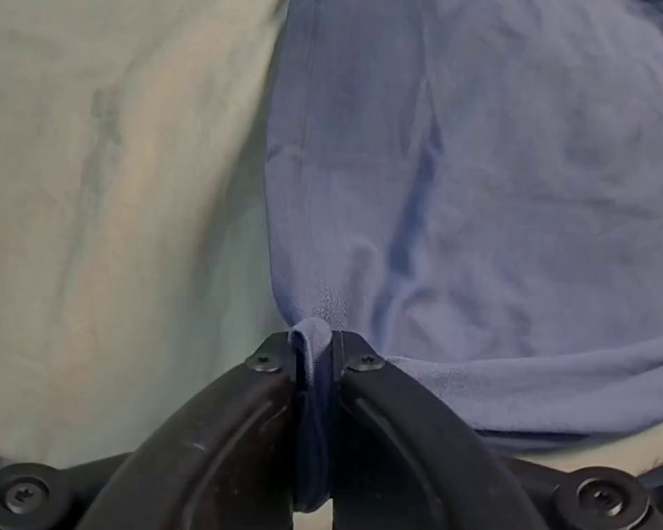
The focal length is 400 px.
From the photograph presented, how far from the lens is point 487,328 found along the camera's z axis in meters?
0.173

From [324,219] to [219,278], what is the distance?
0.053 m

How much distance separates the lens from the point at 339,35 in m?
0.210

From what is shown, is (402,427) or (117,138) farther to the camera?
(117,138)

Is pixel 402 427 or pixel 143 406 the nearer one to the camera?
pixel 402 427

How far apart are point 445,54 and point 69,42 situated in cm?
24.5

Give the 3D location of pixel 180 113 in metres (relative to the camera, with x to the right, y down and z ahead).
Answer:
(-0.078, -0.075, 0.182)

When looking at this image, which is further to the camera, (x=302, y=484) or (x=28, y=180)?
(x=28, y=180)

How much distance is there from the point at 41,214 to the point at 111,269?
4.9cm

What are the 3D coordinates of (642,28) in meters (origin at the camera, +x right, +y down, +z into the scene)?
(0.337, -0.220, 0.279)

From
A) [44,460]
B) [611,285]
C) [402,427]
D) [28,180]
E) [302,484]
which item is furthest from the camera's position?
[611,285]

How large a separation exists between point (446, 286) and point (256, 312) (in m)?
0.084

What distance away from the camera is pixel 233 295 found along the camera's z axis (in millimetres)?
166

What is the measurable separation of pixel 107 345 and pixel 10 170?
10.9cm

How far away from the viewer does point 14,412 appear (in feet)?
0.447

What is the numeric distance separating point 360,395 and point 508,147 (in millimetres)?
177

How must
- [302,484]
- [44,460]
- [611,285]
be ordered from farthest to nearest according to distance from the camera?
[611,285] > [44,460] > [302,484]

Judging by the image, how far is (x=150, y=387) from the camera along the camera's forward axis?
0.501 feet

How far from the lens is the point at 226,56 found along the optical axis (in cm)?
19.6

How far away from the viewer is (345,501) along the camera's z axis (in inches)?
3.73

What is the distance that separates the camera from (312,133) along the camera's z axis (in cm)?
18.8

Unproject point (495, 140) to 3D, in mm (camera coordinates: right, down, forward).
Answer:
(94, -66, 203)

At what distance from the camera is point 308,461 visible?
98mm
